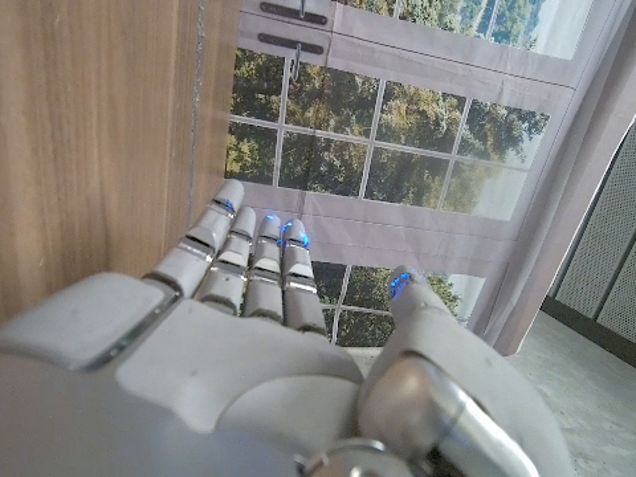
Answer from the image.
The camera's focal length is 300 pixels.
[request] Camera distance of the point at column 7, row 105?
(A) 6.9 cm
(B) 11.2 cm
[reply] (B) 11.2 cm
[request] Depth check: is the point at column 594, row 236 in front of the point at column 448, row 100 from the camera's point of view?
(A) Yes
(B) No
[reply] (B) No
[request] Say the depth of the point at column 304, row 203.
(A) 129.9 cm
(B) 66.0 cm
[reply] (B) 66.0 cm
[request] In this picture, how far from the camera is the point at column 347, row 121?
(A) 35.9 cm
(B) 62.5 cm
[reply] (B) 62.5 cm
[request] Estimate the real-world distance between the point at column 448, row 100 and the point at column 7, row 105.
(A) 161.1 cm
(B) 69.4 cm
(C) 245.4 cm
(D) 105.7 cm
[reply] (B) 69.4 cm
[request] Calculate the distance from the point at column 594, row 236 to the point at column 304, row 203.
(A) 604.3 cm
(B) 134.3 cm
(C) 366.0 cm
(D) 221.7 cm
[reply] (B) 134.3 cm
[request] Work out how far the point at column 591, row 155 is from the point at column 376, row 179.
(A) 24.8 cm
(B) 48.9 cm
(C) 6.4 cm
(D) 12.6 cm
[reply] (B) 48.9 cm
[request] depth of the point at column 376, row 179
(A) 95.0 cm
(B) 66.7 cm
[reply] (B) 66.7 cm
